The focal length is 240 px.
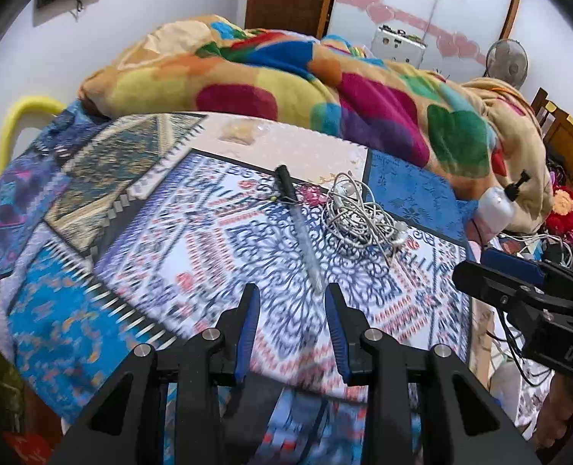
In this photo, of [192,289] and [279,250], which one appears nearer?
[192,289]

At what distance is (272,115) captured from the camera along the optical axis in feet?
1.06

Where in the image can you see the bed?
[113, 230]

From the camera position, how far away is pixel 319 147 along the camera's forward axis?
25.9 cm

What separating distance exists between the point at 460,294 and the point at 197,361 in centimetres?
21.9

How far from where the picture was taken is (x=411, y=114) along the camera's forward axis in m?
0.30

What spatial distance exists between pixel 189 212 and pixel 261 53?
38.0 centimetres

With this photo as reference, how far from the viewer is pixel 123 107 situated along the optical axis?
1.060 feet

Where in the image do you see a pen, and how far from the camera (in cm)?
(298, 218), 19.8 cm

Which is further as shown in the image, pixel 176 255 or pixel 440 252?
pixel 440 252

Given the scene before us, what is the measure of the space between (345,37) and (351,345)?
2.04 metres

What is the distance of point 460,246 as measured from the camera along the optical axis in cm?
20.0

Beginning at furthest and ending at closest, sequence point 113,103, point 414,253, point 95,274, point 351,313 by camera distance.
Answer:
point 113,103
point 414,253
point 95,274
point 351,313

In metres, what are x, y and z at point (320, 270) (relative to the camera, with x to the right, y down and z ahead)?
(0.025, 0.028, 0.173)

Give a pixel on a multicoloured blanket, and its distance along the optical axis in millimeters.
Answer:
(293,81), 317 millimeters

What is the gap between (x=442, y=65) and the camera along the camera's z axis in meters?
1.24

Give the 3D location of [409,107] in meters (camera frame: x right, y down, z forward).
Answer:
(0.198, -0.204, 0.305)

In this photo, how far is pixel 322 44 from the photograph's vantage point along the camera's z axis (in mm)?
629

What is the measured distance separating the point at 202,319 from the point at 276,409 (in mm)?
76

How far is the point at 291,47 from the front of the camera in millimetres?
342
